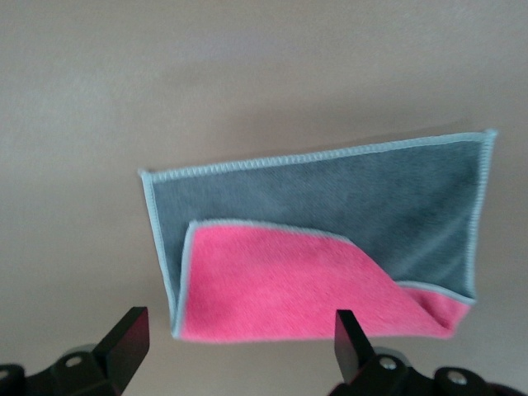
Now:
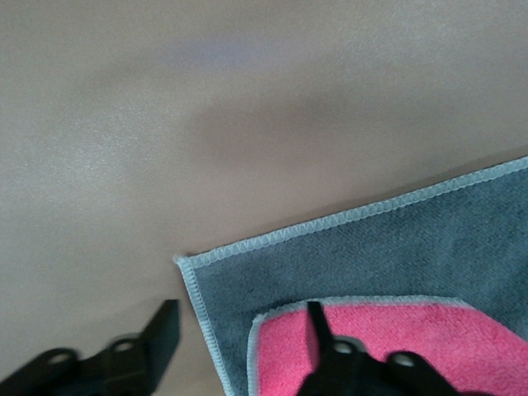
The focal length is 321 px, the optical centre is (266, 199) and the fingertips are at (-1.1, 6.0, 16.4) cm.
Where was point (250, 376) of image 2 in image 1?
[183, 270]
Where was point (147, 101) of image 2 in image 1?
[134, 49]
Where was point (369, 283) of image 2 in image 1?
[281, 214]
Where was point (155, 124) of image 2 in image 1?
[137, 67]
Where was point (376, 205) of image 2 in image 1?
[294, 157]
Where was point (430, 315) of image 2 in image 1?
[322, 245]
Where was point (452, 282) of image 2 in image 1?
[343, 225]
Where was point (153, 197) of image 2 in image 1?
[129, 123]
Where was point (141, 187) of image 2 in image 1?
[121, 114]
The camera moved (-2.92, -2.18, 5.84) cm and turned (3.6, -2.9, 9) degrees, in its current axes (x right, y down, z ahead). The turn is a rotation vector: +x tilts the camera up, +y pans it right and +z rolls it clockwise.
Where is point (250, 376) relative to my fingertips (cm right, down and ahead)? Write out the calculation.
In image 1: (183, 270)
Lens distortion: small
Corrected for the turn = (183, 270) rotated by (-3.6, 2.9, -9) degrees = (213, 302)
Shift in y = 302 - 376 = -74 px
Pixels from centre = 302 - 199 = 103 px
Depth = (focal length × move down - pixels from centre × move ahead) / shift = (321 × (-2.18) - 103 × 5.84) / (-74) = (-699.78 - 601.52) / (-74) = -1301.3 / (-74) = 17.6 cm
Right of the camera = (x - centre x) × depth / focal length = (250 - 266) × 17.6 / 321 = -0.9 cm
Down from the camera = (y - centre y) × depth / focal length = (376 - 199) × 17.6 / 321 = 9.7 cm
Offset = (right, down, depth) - fingertips = (-0.9, 9.7, 17.6) - (-1.1, 6.0, 16.4) = (0.2, 3.7, 1.2) cm
Between the fingers? no
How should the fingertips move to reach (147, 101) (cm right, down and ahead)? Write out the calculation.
In image 1: (134, 49)
Lens distortion: small, but the shift is too small to rely on once the turn is undone
Depth by eye ≈ 14.8 cm
Right of the camera = (x - centre x) × depth / focal length = (147 - 266) × 14.8 / 321 = -5.5 cm
Down from the camera = (y - centre y) × depth / focal length = (101 - 199) × 14.8 / 321 = -4.5 cm
Offset = (right, down, depth) - fingertips = (-5.5, -4.5, 14.8) - (-1.1, 6.0, 16.4) = (-4.4, -10.5, -1.6) cm
Between the fingers? no
